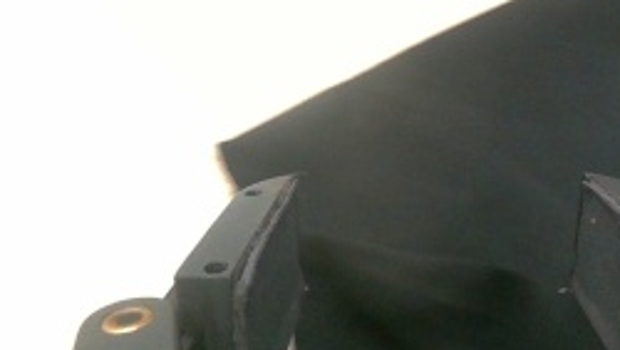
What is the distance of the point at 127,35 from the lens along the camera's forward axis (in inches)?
8.99

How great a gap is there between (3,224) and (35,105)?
0.161 ft

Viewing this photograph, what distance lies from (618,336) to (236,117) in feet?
0.493

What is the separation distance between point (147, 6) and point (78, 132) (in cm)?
6.9

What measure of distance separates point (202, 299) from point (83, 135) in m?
0.146

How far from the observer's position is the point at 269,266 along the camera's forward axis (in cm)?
8.6

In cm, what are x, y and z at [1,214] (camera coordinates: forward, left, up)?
(18.2, 9.5, -1.2)

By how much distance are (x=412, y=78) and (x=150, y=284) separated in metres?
0.123

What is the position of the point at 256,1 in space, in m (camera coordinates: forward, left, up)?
(0.239, 0.022, 0.075)

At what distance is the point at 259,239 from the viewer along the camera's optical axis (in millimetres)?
85

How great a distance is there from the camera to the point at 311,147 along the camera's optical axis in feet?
0.641

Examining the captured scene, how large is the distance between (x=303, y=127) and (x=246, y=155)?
24 millimetres

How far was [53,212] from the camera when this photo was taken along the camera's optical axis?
182 millimetres

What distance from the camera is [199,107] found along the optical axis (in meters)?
0.205

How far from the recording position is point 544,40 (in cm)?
22.8

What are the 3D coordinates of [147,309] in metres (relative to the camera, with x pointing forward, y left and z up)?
(0.073, 0.021, -0.017)

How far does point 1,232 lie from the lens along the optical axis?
0.179 metres

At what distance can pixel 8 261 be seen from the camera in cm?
17.3
